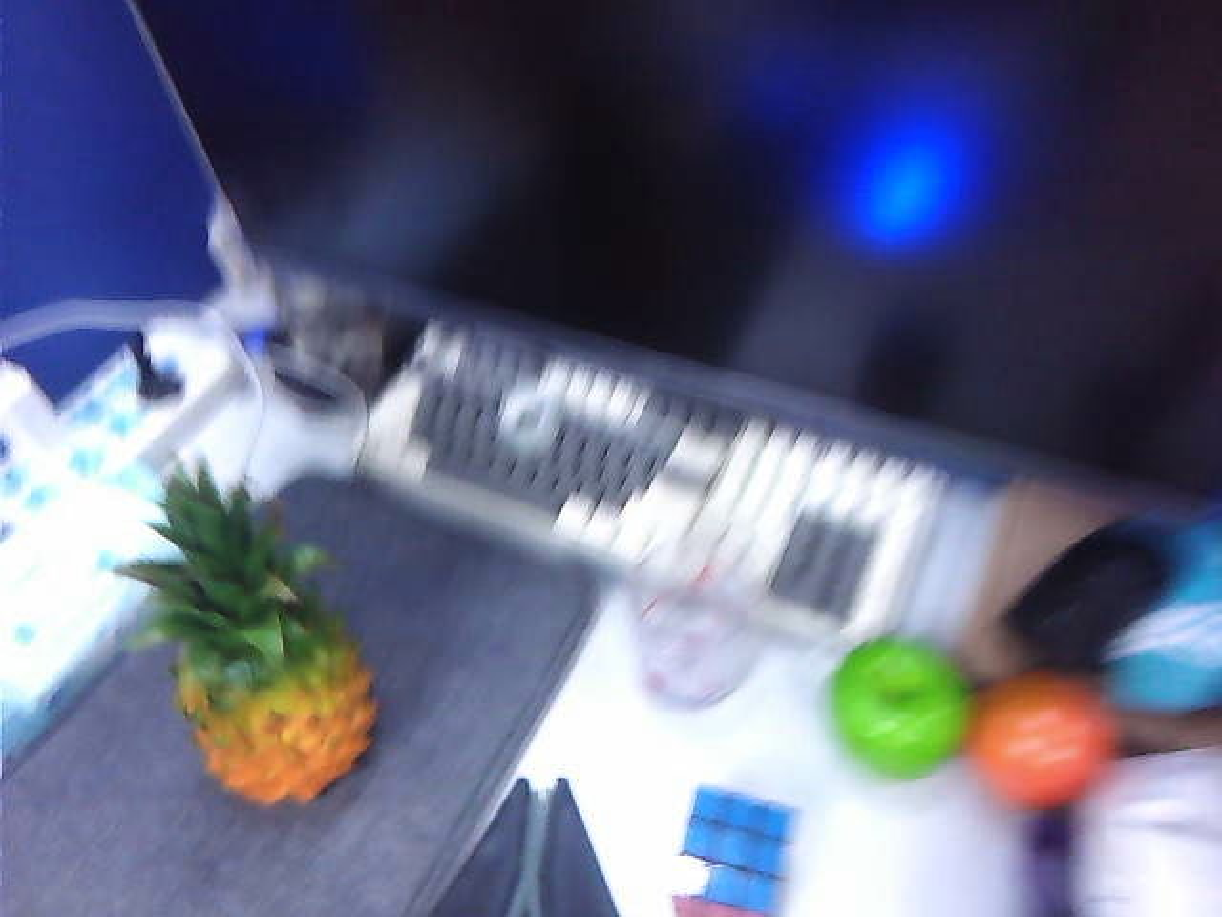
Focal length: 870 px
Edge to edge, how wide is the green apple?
8.2 cm
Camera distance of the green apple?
51.7 cm
